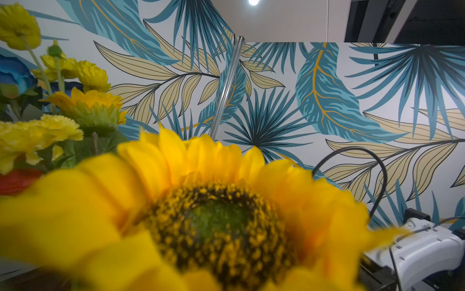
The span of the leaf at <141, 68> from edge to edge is 56 millimeters.
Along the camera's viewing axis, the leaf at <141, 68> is 545 millimeters out.
